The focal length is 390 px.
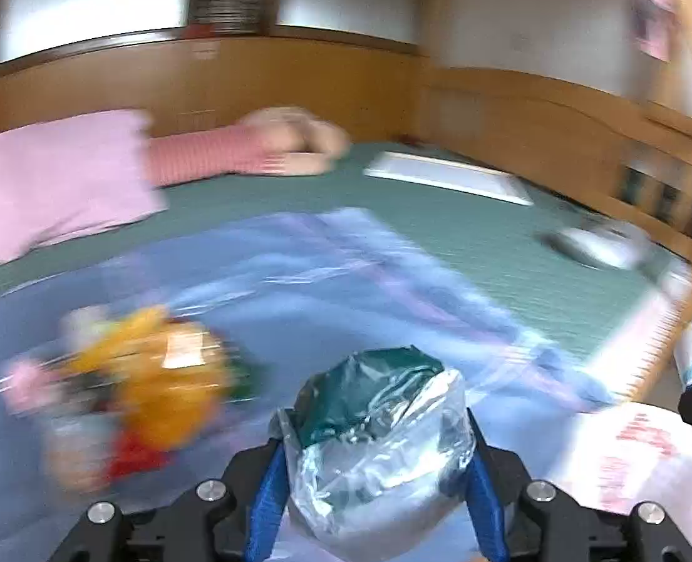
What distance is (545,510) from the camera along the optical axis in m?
0.06

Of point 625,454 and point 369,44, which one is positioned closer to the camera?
point 625,454

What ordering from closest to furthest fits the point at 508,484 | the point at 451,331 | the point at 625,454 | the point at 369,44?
the point at 508,484 → the point at 625,454 → the point at 451,331 → the point at 369,44

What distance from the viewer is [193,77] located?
1206mm

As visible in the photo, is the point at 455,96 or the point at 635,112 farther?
the point at 455,96

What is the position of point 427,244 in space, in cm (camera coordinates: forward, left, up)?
(75.0, -16.0, 7.4)

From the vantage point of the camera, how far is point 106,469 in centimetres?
24.5

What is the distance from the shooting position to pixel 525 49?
50.35 inches

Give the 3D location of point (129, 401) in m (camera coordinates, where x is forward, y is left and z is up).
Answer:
(0.245, 0.164, -0.085)

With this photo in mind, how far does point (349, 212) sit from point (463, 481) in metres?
0.78

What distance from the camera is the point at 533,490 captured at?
66 mm

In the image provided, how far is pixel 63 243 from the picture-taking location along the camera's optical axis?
68.2 cm

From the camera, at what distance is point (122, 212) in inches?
29.84

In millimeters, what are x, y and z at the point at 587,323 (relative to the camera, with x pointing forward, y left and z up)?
(546, -399, -63)

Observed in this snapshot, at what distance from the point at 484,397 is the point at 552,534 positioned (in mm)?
367

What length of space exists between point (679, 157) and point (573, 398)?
1037 mm

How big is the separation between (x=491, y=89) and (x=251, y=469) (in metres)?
1.70

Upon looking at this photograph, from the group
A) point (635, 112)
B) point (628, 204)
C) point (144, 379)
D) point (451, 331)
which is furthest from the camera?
point (628, 204)

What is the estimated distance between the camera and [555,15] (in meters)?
1.11

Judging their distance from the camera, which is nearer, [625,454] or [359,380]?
[359,380]

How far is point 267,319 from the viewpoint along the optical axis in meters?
0.49

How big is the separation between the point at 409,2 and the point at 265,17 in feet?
2.35

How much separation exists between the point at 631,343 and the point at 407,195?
2.267 ft
